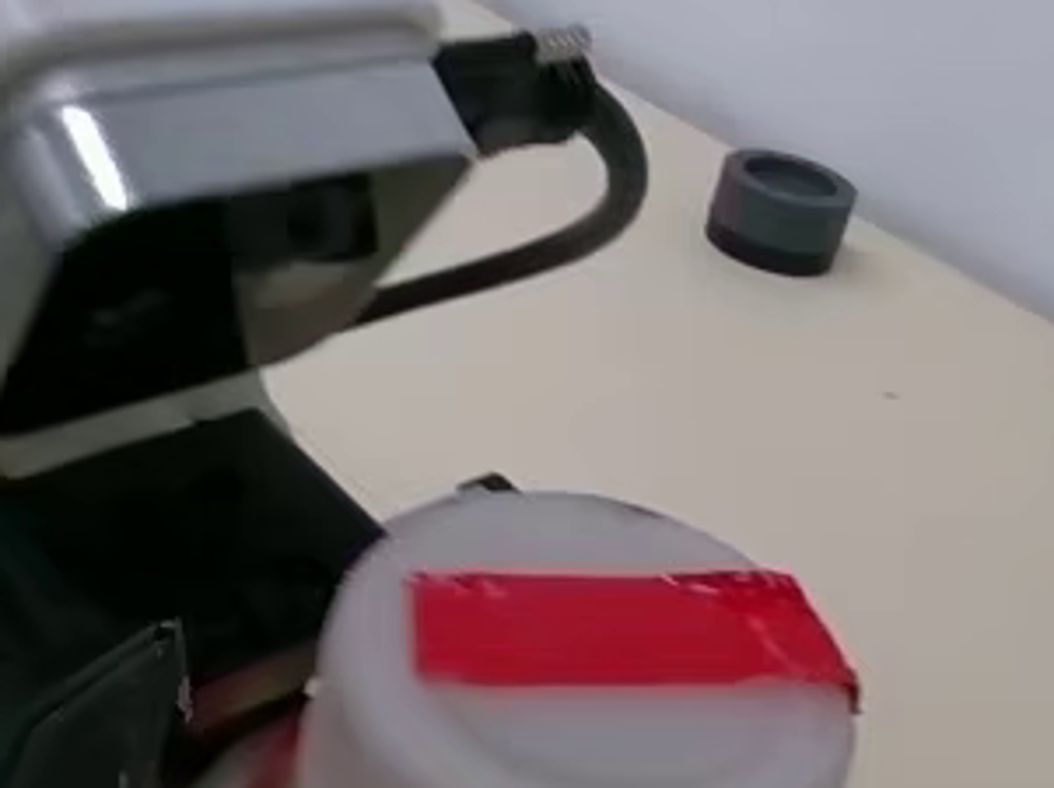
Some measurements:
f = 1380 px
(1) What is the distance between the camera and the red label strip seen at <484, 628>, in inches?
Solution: 3.8 inches
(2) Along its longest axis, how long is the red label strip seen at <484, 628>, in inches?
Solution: 1.2 inches
